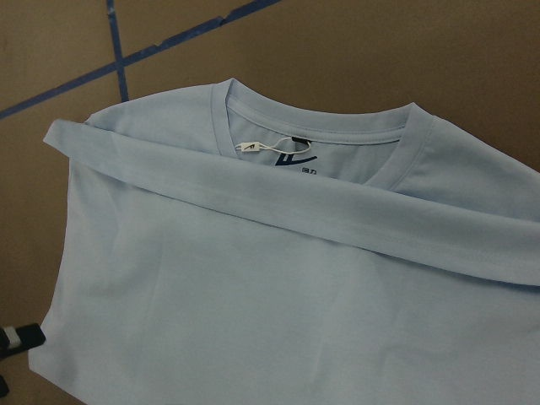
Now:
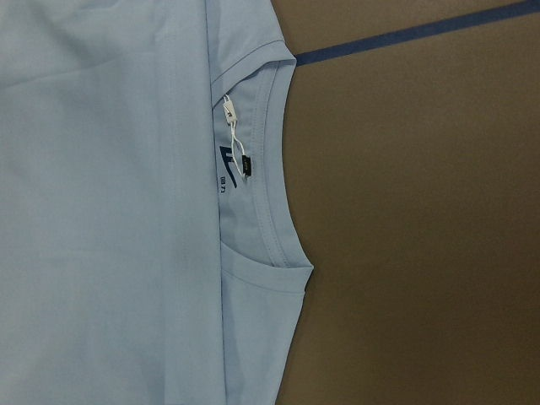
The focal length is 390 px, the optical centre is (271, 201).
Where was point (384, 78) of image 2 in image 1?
out of view
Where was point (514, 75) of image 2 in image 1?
out of view
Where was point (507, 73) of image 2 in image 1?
out of view
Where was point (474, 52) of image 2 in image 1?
out of view
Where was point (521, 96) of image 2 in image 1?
out of view
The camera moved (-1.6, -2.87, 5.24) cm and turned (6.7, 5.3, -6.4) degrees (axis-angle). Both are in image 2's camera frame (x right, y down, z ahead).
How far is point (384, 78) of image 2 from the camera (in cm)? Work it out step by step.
Same point in image 1: out of view, so can't triangulate
Estimated depth ≈ 28.2 cm
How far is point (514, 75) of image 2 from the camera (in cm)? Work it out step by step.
Same point in image 1: out of view, so can't triangulate
Estimated depth ≈ 25.8 cm
